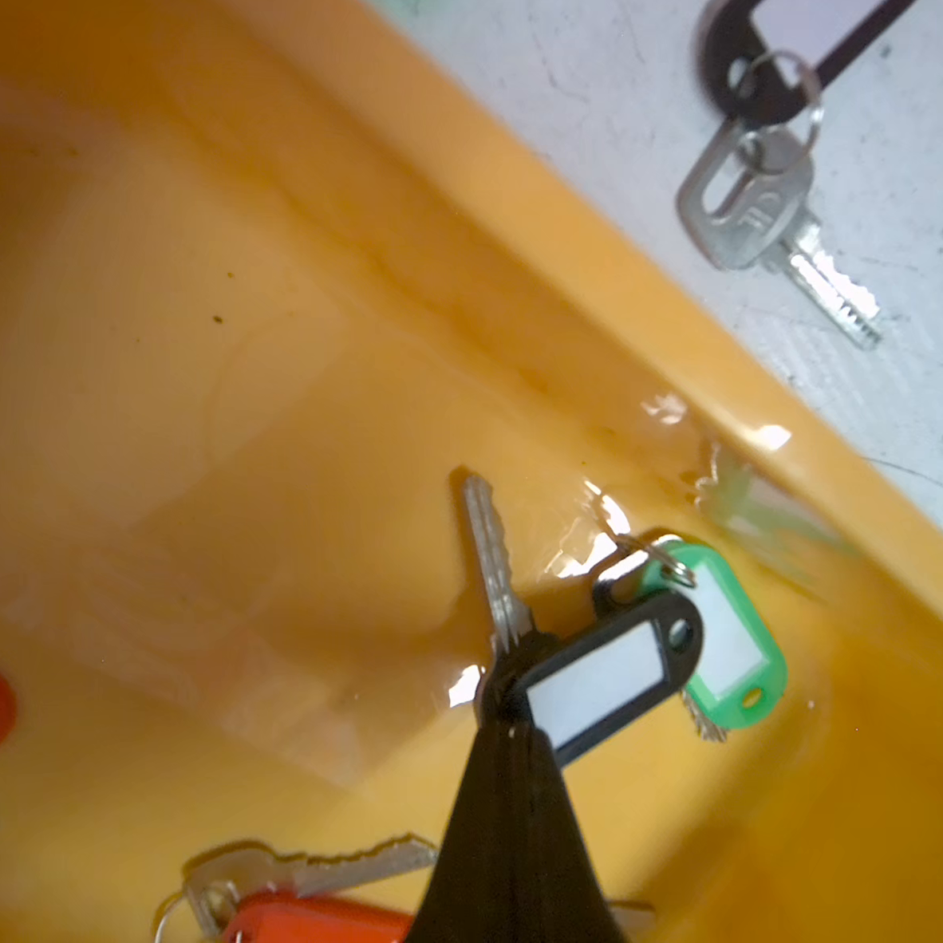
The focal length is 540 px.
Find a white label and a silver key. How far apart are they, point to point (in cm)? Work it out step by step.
White label: at (611, 675), depth ≈ 11.0 cm
Silver key: at (510, 612), depth ≈ 11.2 cm
Gap in the image plane ≈ 2.4 cm
Depth gap = 11.2 - 11.0 = 0.2 cm
Straight-line distance = sqrt(gap in the image plane^2 + depth gap^2) = sqrt(2.4^2 + 0.2^2) = 2.4 cm
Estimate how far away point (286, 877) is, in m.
0.118
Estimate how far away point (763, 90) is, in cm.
9.7
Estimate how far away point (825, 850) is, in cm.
12.9
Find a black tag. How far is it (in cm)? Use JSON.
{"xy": [824, 23], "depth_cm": 9.6}
